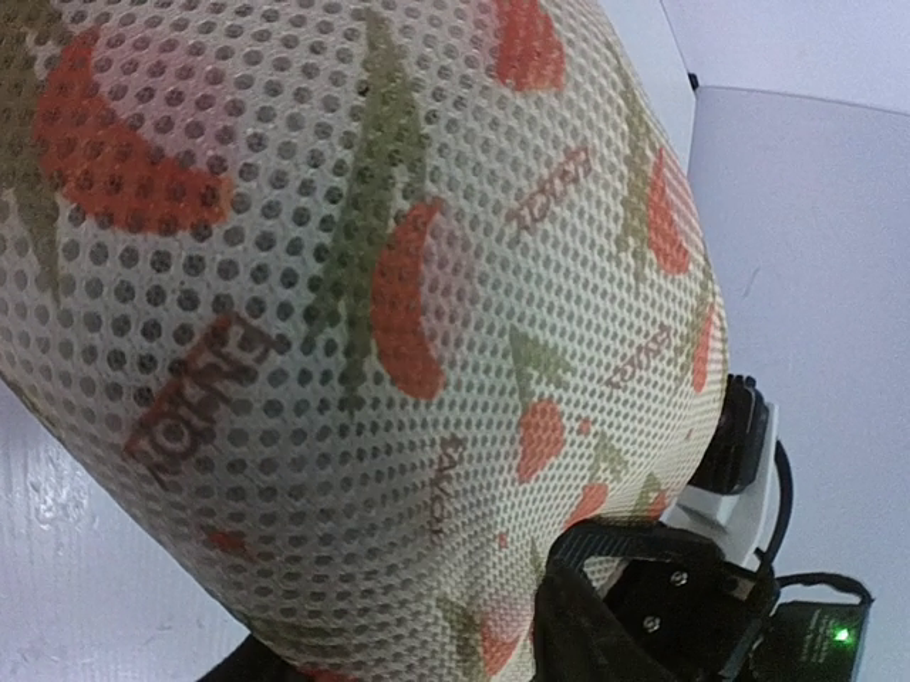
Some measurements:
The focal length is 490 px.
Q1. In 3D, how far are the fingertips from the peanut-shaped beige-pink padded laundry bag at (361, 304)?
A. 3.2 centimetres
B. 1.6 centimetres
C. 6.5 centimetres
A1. C

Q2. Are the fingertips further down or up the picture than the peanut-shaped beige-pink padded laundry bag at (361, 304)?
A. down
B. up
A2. A

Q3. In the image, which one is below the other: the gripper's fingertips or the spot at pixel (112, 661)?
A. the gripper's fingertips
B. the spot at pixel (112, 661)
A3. B

